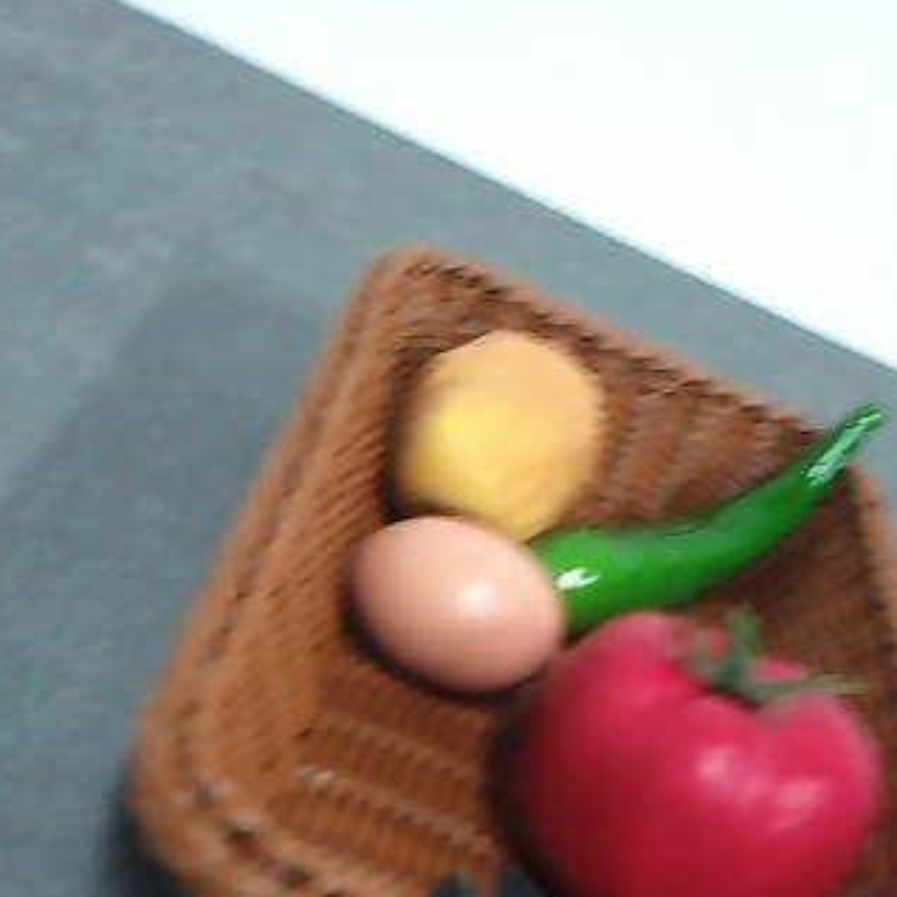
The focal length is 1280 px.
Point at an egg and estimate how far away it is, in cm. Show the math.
Location: (455, 605)
Endpoints: (348, 603), (559, 603)
Apparent size = 559 - 348 = 211 px
Physical size ≈ 5.7 cm
Distance from the camera = focal length · physical size / apparent size = 1280 · 5.7 / 211 = 34.6 cm
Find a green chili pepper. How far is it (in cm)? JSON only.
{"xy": [703, 542], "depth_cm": 41.6}
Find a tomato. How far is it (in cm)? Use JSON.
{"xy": [695, 785], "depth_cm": 27.1}
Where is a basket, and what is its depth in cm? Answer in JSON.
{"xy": [269, 774], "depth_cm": 30.2}
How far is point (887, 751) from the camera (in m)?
0.349
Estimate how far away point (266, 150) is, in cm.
61.1
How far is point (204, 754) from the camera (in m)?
0.230
